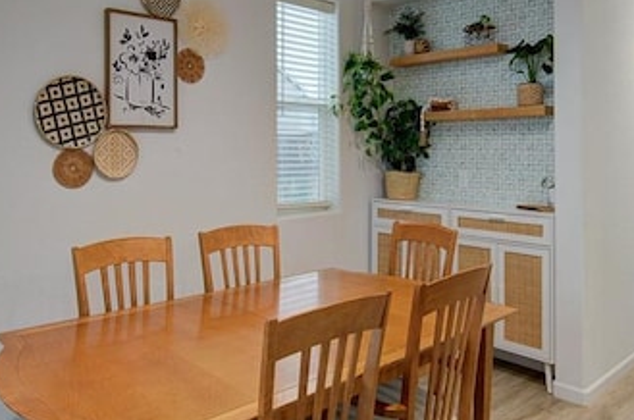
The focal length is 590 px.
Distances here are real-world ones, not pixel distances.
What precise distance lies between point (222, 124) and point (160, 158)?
0.46 m

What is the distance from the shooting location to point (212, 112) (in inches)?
133

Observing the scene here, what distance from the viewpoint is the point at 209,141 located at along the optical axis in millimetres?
3362

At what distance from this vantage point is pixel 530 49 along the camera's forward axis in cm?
351

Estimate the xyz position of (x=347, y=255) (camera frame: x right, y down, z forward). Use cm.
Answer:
(22, 31, 422)

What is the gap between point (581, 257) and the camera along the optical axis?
3.24 metres

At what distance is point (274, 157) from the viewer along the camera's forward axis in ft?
12.2

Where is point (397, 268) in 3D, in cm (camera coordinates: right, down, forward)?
(40, 28, 298)

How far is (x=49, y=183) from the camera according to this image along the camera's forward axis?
2.75 meters

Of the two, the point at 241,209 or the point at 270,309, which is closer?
the point at 270,309

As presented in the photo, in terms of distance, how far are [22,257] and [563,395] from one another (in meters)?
2.92

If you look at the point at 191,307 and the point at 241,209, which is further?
the point at 241,209

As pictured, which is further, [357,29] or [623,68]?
[357,29]

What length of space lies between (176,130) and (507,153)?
7.05ft

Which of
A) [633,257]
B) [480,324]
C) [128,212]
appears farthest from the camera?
[633,257]

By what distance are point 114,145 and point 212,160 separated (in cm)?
62

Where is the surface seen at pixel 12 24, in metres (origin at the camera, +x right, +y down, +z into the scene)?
(-1.38, -0.85, 2.57)

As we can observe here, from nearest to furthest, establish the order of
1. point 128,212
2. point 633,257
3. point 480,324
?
point 480,324, point 128,212, point 633,257

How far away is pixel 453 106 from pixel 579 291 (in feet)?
4.84

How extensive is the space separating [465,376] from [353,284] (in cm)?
77

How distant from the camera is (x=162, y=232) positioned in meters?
3.20

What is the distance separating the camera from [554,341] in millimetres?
3415

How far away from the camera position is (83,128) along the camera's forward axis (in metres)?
2.83
